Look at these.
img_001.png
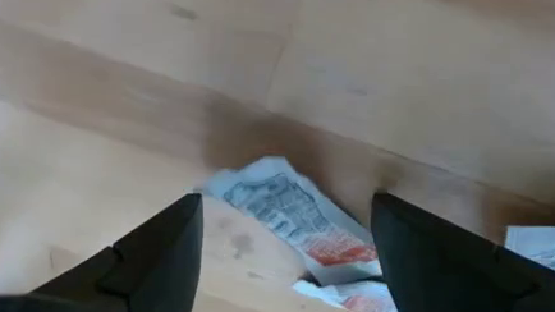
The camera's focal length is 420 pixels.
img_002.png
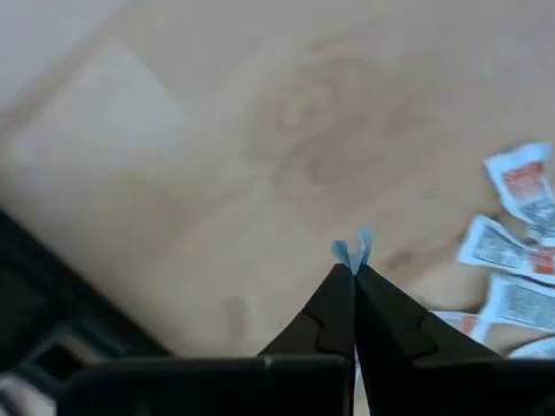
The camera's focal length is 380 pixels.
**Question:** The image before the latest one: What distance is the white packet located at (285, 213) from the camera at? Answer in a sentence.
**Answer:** The white packet located at (285, 213) is at a depth of 11.7cm.

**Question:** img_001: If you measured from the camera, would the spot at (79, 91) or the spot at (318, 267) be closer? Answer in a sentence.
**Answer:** Between the spot at (79, 91) and the spot at (318, 267), the lens is nearest to the spot at (79, 91).

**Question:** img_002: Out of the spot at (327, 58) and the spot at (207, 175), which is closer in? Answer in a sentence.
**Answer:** Checking the spot at (327, 58) against the spot at (207, 175), the one with less depth is the spot at (327, 58).

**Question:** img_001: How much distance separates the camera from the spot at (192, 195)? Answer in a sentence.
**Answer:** The spot at (192, 195) sits 10.3cm from the camera.

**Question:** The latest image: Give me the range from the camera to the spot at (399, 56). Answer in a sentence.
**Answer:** Measured from the camera, the spot at (399, 56) is 16.4cm away.

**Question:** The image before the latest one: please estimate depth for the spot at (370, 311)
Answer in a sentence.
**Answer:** The spot at (370, 311) appears at a camera distance of 14.3cm.

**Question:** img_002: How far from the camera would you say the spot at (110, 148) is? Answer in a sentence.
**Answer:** The spot at (110, 148) is at a depth of 20.0cm.

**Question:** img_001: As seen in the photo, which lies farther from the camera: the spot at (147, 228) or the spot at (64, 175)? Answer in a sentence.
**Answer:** Of the pair the spot at (147, 228) and the spot at (64, 175), the one farther out is the spot at (64, 175).

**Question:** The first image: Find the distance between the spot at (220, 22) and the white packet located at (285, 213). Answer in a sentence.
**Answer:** The white packet located at (285, 213) lies at a distance from the spot at (220, 22) of about 5.8cm.

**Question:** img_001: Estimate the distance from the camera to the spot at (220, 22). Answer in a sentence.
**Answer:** The estimated depth of the spot at (220, 22) from the camera is 8.1cm.

